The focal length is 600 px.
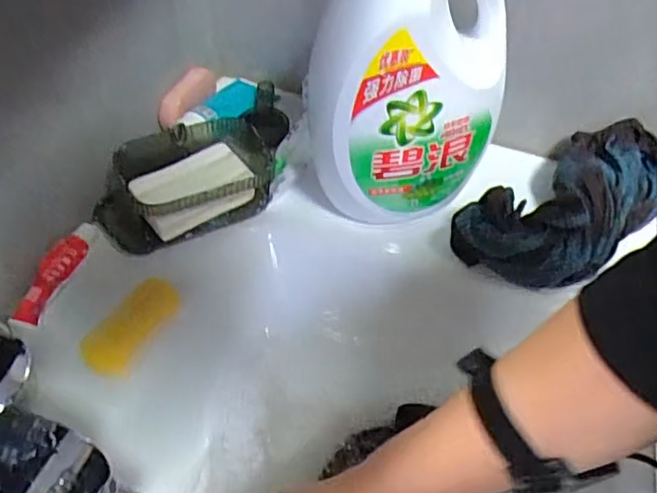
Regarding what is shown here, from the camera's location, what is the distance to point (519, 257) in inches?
20.39

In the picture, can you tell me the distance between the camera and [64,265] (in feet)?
1.719

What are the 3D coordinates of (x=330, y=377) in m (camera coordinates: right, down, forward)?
(0.002, 0.123, 0.563)

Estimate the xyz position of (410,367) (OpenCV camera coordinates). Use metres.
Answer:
(0.078, 0.114, 0.563)

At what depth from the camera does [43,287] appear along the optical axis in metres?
0.502

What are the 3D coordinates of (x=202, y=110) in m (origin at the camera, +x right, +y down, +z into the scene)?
(-0.129, -0.140, 0.617)

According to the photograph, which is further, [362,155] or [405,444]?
[362,155]

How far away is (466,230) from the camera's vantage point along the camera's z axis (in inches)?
20.36

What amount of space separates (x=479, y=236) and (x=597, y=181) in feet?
0.405

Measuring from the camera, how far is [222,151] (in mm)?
579

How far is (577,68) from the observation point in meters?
0.614

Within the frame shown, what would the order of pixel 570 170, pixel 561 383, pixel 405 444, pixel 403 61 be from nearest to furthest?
pixel 561 383 → pixel 405 444 → pixel 403 61 → pixel 570 170

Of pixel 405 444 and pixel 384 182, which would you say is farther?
pixel 384 182

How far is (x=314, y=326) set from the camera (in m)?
0.561

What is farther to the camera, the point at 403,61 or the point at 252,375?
the point at 252,375

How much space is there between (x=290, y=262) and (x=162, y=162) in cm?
15.2

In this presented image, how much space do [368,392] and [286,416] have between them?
0.080 m

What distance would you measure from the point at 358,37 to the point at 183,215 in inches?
8.47

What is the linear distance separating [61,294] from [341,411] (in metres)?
0.267

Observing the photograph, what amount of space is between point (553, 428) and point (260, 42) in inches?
21.32

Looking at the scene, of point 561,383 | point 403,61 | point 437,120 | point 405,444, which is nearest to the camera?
point 561,383

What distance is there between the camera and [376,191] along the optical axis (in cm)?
54.1

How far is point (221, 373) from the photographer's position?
0.542 metres
